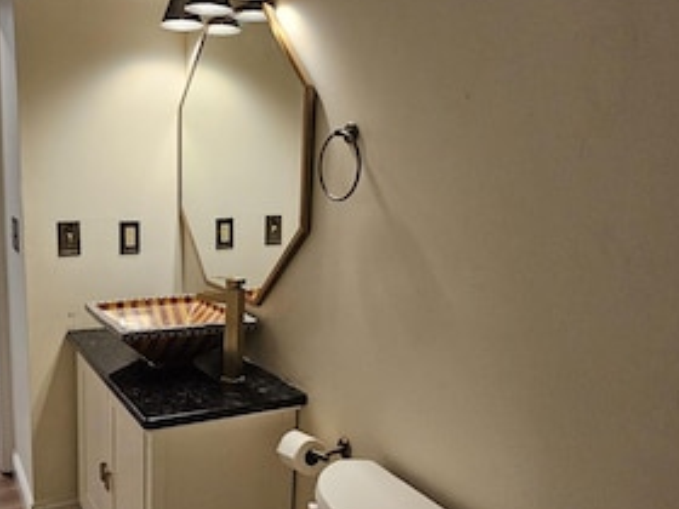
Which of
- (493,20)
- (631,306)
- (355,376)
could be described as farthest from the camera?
(355,376)

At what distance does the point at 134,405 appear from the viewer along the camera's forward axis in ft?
5.36

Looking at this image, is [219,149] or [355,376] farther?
[219,149]

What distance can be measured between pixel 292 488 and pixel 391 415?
1.77 ft

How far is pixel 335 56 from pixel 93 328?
139cm

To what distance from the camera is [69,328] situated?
2259mm

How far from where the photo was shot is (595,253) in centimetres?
104

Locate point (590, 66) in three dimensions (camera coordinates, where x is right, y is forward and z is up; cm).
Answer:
(36, 104, 28)

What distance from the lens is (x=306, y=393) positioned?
1.78 m

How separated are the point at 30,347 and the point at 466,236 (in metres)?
1.68

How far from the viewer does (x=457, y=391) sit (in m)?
1.28

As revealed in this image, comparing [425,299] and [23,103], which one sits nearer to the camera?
[425,299]

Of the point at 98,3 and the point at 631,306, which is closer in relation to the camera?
the point at 631,306

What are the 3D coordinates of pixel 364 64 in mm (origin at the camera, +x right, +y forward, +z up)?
(46, 1515, 433)

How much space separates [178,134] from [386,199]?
121 centimetres

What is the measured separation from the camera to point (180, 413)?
1603mm

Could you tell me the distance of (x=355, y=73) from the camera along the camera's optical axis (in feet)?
5.08

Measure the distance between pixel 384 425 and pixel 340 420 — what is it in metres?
0.19

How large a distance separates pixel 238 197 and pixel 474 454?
1.12 m

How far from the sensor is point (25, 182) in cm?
209

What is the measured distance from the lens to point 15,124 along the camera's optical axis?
2.11m

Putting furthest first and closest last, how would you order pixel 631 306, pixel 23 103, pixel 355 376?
1. pixel 23 103
2. pixel 355 376
3. pixel 631 306

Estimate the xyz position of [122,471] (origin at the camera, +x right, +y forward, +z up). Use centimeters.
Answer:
(-65, 179, -65)
